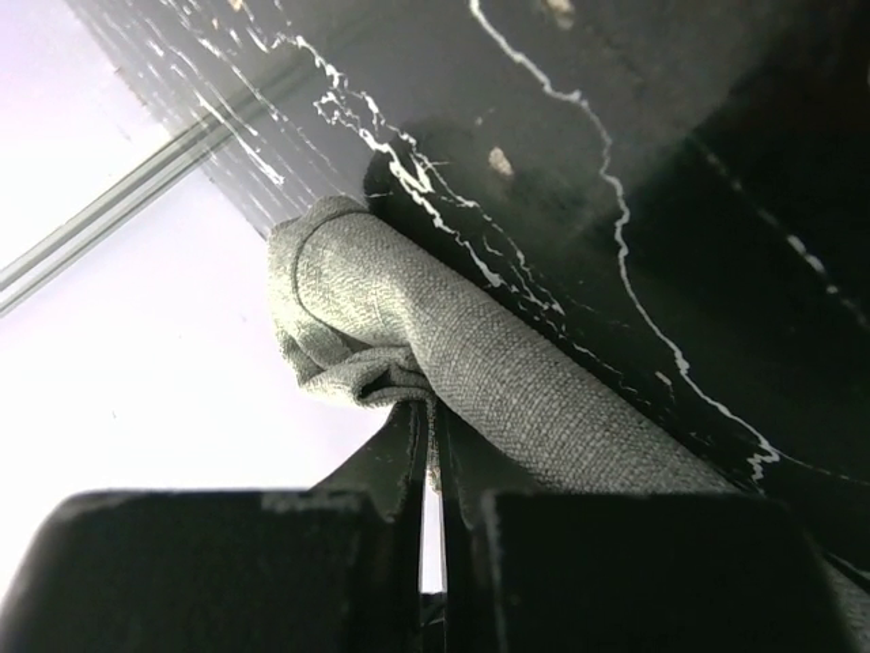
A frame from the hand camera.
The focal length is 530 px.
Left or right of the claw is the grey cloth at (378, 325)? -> left
